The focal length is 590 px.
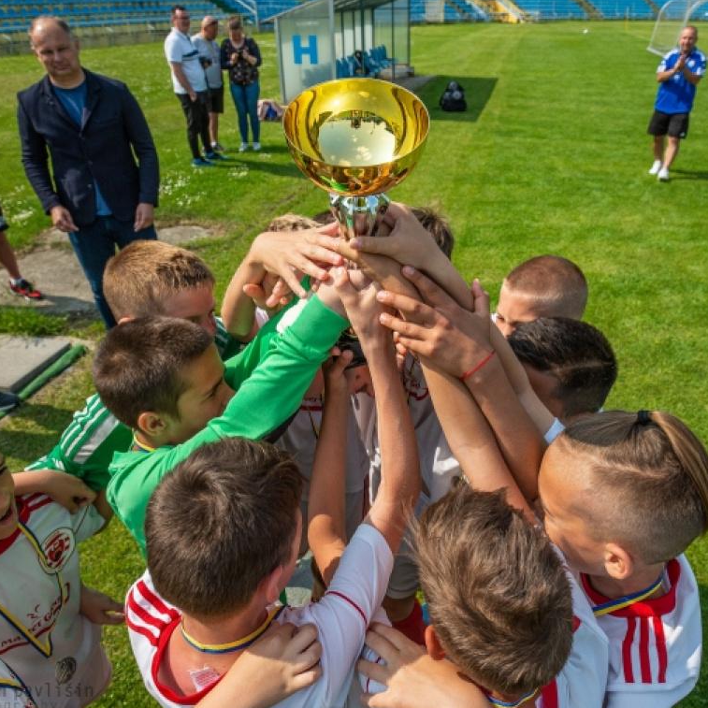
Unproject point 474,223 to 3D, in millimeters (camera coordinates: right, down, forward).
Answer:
(1434, -1545, 7067)

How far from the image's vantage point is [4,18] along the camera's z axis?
23.4m

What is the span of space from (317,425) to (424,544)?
0.93 meters

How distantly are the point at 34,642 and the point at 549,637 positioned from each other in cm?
154

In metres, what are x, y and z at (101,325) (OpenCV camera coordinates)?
(-2.10, -0.23, 4.96)

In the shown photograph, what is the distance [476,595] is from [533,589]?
108mm

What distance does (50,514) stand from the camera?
76.8 inches

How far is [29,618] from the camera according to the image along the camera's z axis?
179 centimetres

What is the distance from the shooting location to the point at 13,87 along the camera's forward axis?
15.5m

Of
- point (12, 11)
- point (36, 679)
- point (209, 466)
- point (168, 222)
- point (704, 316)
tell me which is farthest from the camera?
point (12, 11)

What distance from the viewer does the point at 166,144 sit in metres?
10.5

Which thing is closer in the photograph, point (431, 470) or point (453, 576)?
point (453, 576)

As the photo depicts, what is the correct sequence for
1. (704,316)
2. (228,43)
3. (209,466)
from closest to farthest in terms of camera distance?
(209,466)
(704,316)
(228,43)

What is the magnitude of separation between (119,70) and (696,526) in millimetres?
20935

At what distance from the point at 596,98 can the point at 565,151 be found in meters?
5.56

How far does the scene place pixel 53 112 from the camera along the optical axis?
393cm

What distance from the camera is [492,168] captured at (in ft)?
29.9

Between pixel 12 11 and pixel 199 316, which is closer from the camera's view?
pixel 199 316

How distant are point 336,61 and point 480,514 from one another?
13.2 meters

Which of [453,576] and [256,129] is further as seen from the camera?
[256,129]

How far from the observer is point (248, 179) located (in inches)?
331

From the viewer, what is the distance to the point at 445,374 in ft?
4.94

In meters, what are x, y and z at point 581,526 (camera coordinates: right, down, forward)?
(0.53, 0.40, 1.39)
